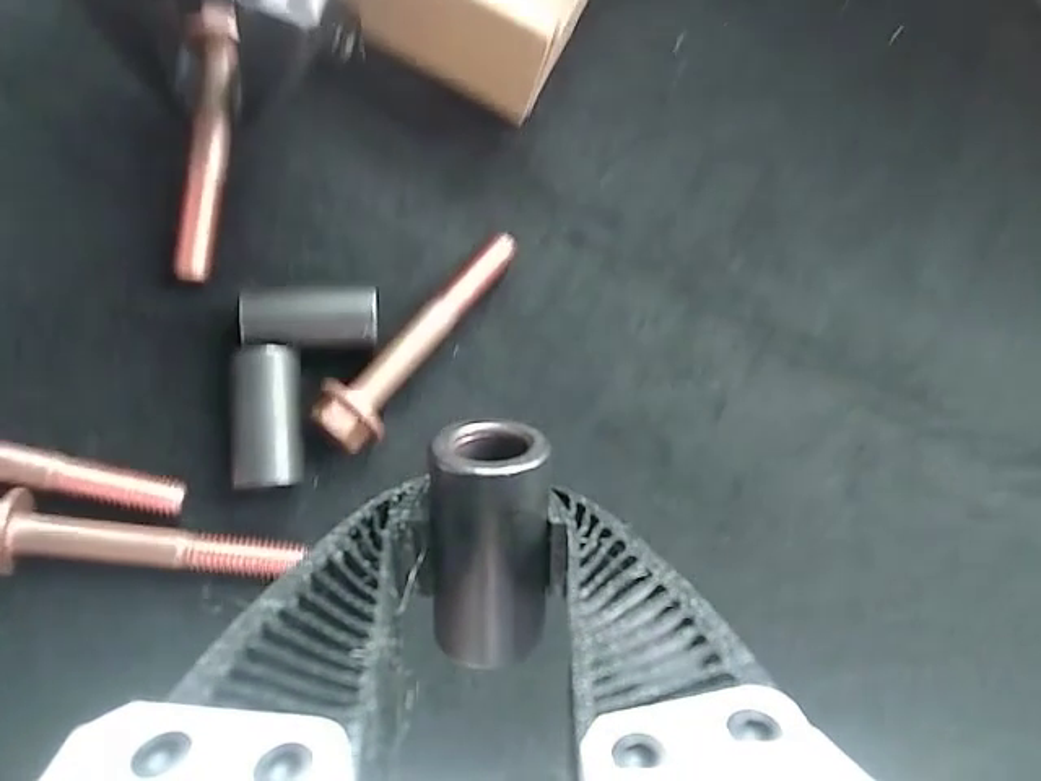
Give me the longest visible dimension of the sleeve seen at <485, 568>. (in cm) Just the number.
4.1
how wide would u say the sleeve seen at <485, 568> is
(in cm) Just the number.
1.9
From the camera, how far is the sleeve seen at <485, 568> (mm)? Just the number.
115
